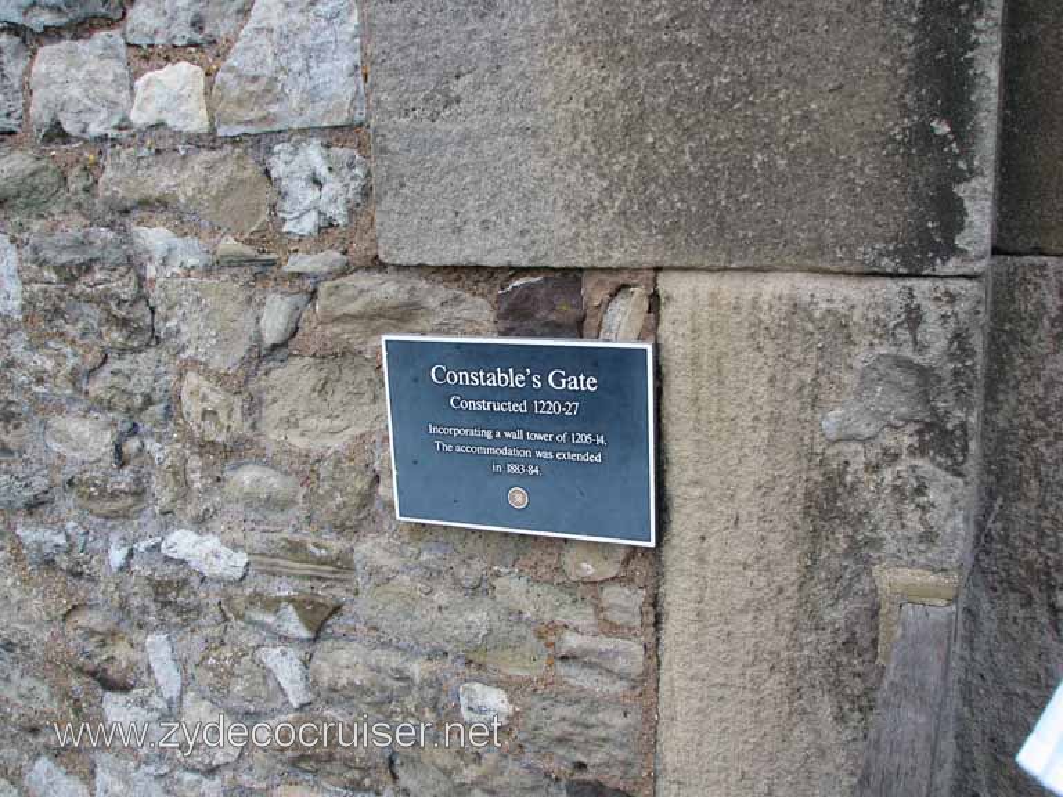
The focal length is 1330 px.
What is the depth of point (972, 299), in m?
1.28
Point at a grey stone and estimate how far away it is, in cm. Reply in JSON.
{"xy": [395, 310], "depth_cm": 154.1}
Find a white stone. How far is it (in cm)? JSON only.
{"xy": [82, 87], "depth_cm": 169.0}
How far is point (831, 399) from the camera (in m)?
1.33
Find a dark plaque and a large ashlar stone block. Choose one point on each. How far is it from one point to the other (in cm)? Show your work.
Dark plaque: at (525, 435), depth ≈ 147.3 cm
Large ashlar stone block: at (799, 508), depth ≈ 136.4 cm
Offset across the image ≈ 29.0 cm
Depth offset = 147.3 - 136.4 = 10.9 cm
Distance = sqrt(offset across the image^2 + depth offset^2) = sqrt(29.0^2 + 10.9^2) = 31.0 cm
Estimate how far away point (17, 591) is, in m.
1.91
